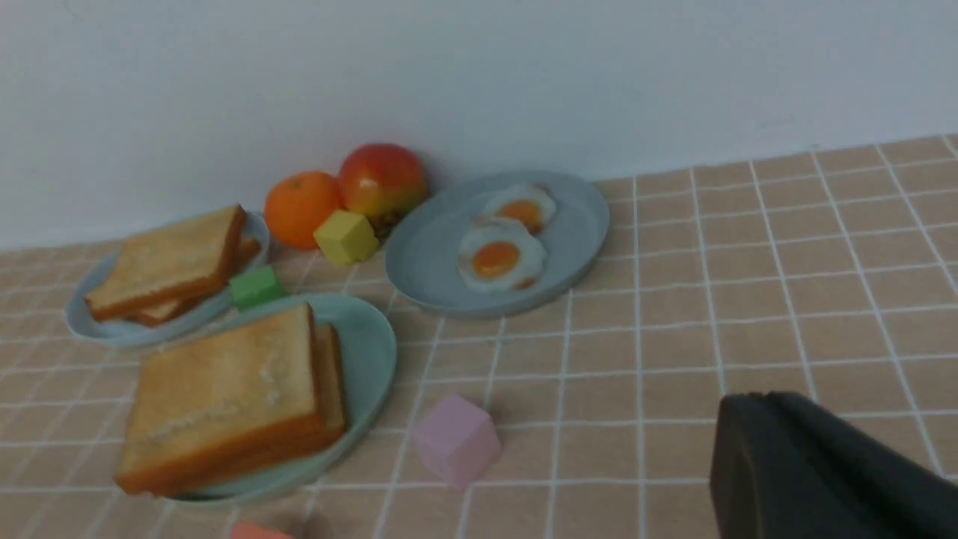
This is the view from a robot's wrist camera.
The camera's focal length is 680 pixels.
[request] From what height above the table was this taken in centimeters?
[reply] 32.3 centimeters.
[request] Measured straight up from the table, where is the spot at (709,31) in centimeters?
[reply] 11.2 centimeters.
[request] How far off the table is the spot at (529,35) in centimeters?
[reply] 13.4 centimeters.
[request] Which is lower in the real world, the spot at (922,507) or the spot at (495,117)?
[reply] The spot at (495,117).
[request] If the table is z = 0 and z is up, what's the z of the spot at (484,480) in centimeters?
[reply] 0.0 centimeters.
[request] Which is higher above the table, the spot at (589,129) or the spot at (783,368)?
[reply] The spot at (589,129).
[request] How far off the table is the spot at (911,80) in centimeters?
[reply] 4.8 centimeters.
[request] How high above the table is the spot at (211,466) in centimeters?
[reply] 3.7 centimeters.
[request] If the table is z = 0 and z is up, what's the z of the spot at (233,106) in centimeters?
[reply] 11.9 centimeters.
